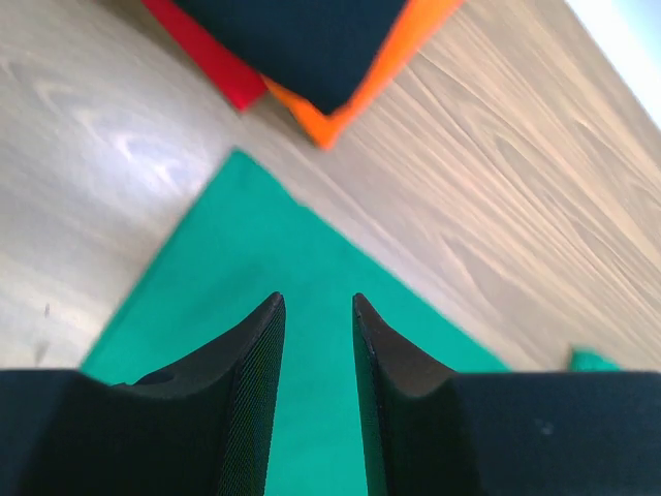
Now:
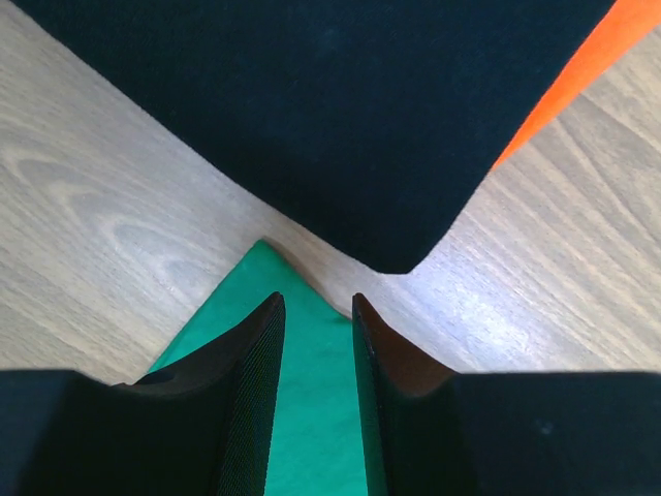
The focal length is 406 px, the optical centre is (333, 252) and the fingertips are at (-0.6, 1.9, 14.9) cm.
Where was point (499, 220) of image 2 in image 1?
[390, 137]
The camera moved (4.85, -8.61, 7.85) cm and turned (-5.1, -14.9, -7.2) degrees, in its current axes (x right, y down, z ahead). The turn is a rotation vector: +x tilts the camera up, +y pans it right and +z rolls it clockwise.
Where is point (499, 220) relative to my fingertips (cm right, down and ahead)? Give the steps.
Same point in image 1: (390, 137)
Lens distortion: small
Corrected for the turn = (390, 137) rotated by (5.1, 14.9, 7.2) degrees = (527, 102)
Disparity in y = 102 - 220 = -118 px
Pixels from centre = 102 - 252 = -150 px
Depth = (focal length · move down - pixels from centre · move ahead) / disparity = (406 · (-8.61) - (-150) · 7.85) / (-118) = (-3495.66 - (-1177.5)) / (-118) = -2318.16 / (-118) = 19.6 cm
Right of the camera = (x - centre x) · depth / focal length = (499 - 333) · 19.6 / 406 = 8.0 cm
Down from the camera = (y - centre y) · depth / focal length = (220 - 252) · 19.6 / 406 = -1.5 cm
From the fingertips = (right, down, depth) - fingertips = (8.0, -1.5, 19.6) - (-0.6, 1.9, 14.9) = (8.6, -3.4, 4.7) cm
Between the fingers? no
